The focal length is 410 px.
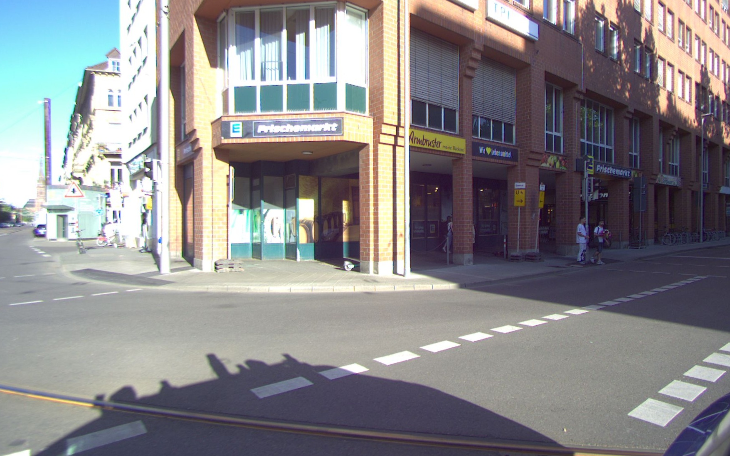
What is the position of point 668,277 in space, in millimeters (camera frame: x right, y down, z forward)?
(8536, 1342, 11554)

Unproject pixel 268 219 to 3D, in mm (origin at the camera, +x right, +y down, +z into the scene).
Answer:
(-3508, -302, 15091)

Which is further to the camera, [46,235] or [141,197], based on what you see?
[46,235]

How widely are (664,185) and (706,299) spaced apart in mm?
23309

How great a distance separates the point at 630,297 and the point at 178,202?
15161 millimetres

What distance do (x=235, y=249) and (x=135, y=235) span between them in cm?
1105

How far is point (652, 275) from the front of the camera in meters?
11.9

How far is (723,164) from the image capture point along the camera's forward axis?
3300cm

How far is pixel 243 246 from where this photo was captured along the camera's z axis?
50.8 feet

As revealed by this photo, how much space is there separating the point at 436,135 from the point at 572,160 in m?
8.91

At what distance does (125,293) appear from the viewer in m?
9.26

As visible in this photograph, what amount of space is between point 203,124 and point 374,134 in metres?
5.17

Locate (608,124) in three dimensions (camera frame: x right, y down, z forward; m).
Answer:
(13.60, -5.59, 22.85)

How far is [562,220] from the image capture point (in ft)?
62.0

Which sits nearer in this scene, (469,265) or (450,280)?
(450,280)

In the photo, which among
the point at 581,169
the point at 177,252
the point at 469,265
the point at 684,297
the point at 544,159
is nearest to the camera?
the point at 684,297

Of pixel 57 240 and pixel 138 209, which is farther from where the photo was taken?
pixel 57 240

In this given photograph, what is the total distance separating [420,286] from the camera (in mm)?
10250

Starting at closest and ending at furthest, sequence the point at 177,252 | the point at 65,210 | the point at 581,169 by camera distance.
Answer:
the point at 177,252
the point at 581,169
the point at 65,210

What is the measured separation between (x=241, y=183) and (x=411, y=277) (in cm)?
1082

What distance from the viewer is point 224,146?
40.2 ft

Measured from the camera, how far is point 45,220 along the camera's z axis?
34224mm

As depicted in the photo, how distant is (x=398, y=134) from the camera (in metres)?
11.9
